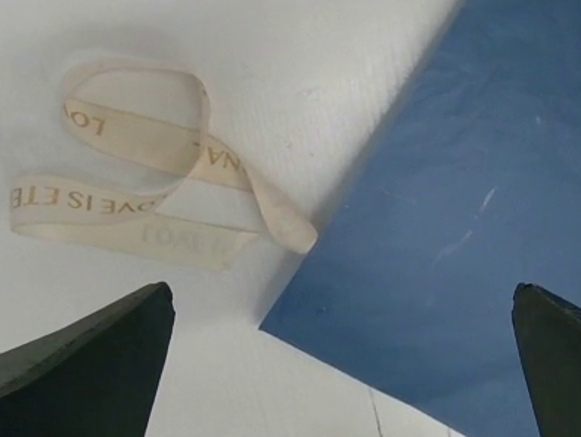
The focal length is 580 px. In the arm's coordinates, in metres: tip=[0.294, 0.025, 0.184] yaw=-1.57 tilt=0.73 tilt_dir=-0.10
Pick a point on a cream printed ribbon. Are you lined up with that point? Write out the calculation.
Cream printed ribbon: pixel (53, 207)
Spot straight below the gripper: (318, 211)
Gap right in the image ~ -0.128 m
Gap up in the image ~ 0.009 m
Image right, in the arm's axes = (cos(yaw), sin(yaw)) = (cos(-1.57), sin(-1.57)) = (0.001, -1.000)
Image up, in the arm's axes = (-sin(yaw), cos(yaw)) = (1.000, 0.001)
Move = gap right * image right + gap up * image up = -0.128 * (0.001, -1.000) + 0.009 * (1.000, 0.001) = (0.009, 0.128) m
Target = tip + move = (0.294, 0.025) + (0.009, 0.128) = (0.303, 0.153) m
Length of the move = sqrt(0.009**2 + 0.128**2) = 0.128 m
Lined up (within 0.02 m)? 0.128 >= 0.02, so no
